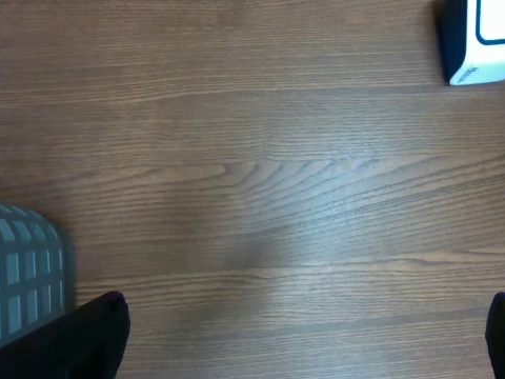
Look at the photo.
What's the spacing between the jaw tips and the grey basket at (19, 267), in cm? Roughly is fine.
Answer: 30 cm
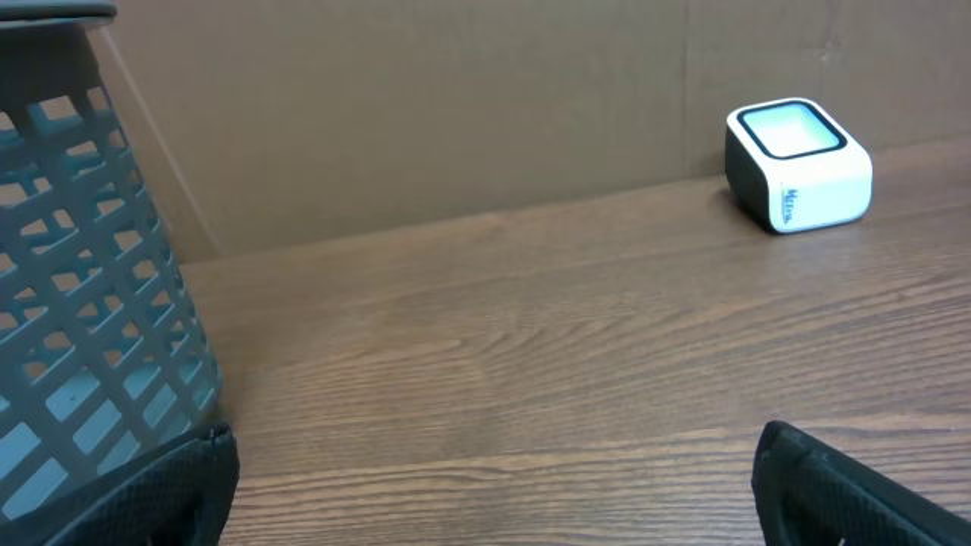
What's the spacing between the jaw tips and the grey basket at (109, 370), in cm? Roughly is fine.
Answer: 26 cm
